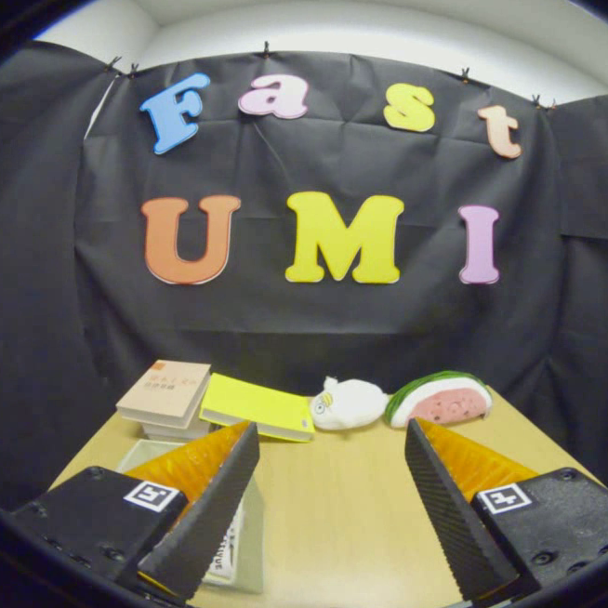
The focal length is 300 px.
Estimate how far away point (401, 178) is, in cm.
88.0
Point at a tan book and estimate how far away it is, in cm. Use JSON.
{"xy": [163, 399], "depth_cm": 52.5}
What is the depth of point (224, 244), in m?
0.85
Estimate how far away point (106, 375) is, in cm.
82.0
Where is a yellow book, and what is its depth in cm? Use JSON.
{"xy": [237, 401], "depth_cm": 60.2}
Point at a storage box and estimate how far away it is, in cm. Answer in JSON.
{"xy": [253, 501], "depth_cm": 40.6}
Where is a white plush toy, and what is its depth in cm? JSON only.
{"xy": [349, 405], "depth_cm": 65.6}
